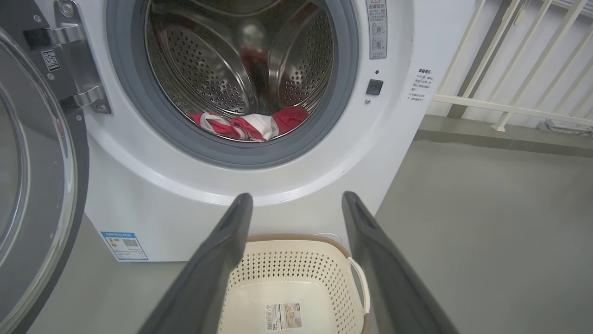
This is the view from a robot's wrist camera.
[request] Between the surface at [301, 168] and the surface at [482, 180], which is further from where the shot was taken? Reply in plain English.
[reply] Of the surface at [482, 180] and the surface at [301, 168], the one sitting further away is the surface at [482, 180].
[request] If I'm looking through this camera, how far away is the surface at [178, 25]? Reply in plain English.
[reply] The z-distance from the camera to the surface at [178, 25] is 0.563 m.
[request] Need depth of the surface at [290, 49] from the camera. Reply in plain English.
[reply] Along the camera's viewing axis, the surface at [290, 49] is 0.590 m out.
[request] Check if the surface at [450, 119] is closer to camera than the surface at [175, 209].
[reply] no
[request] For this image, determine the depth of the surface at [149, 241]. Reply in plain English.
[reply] Along the camera's viewing axis, the surface at [149, 241] is 0.474 m out.
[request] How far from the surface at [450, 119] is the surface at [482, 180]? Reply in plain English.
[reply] As the crow flies, the surface at [482, 180] to the surface at [450, 119] is 0.576 m.
